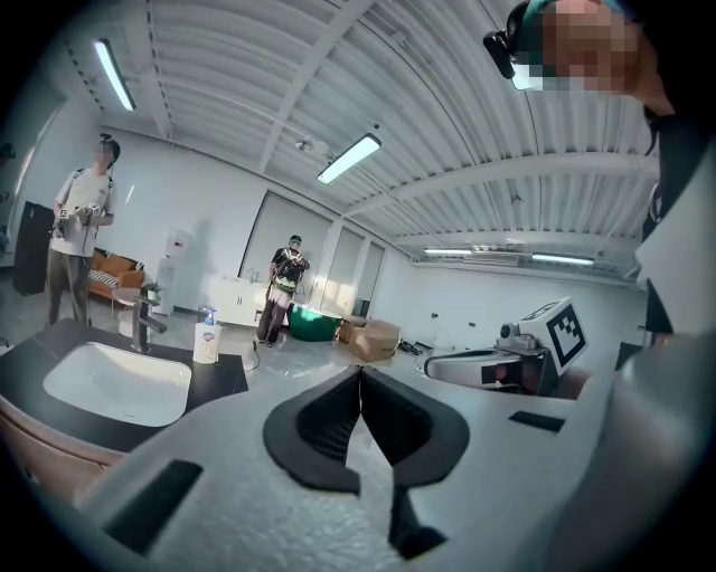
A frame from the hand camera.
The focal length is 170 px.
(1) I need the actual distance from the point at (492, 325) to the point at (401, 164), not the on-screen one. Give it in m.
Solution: Approximately 4.084 meters.
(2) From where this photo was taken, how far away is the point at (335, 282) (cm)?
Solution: I'd estimate 400.7 centimeters.
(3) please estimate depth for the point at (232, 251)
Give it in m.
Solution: The camera is 2.552 meters from the point at (232, 251).
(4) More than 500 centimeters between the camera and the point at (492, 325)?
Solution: no
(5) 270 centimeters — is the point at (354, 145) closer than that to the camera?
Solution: yes
